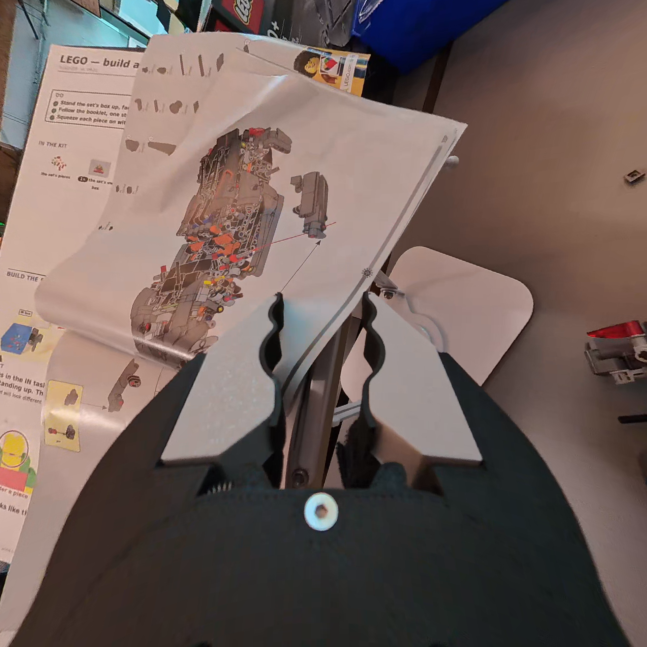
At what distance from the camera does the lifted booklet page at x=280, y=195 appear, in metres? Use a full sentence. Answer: From the viewpoint of this photo, the lifted booklet page at x=280, y=195 is 0.179 m away.
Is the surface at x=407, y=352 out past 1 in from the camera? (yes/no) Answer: yes
